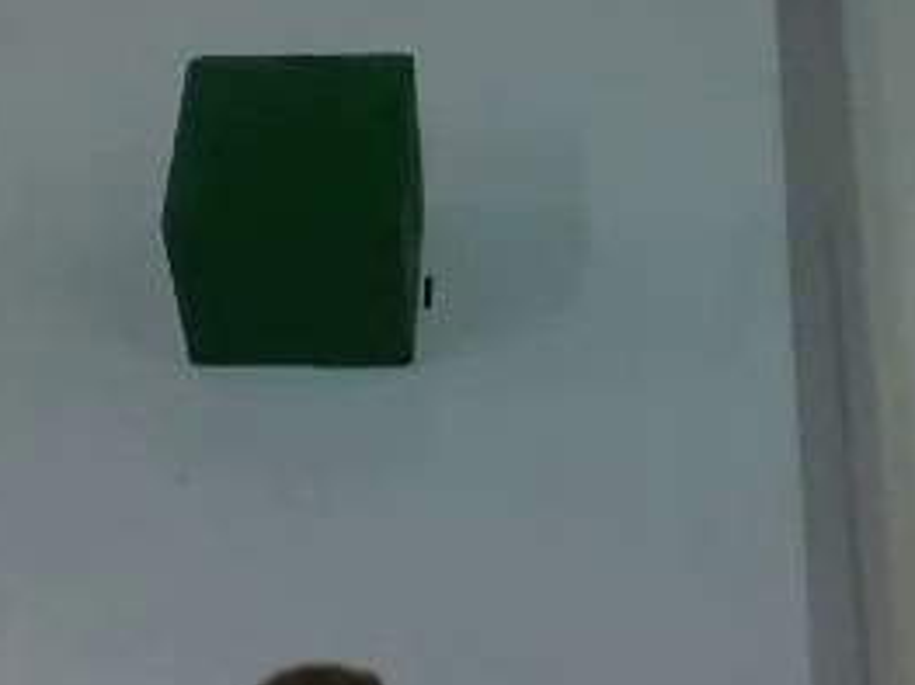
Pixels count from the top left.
With the gripper camera view in mind, would the green cube seen at [290, 199] be wider than 8 centimeters? Yes or no?
=> No.
Does the green cube seen at [290, 199] have to move left or right to be centred horizontally in the picture?
=> right
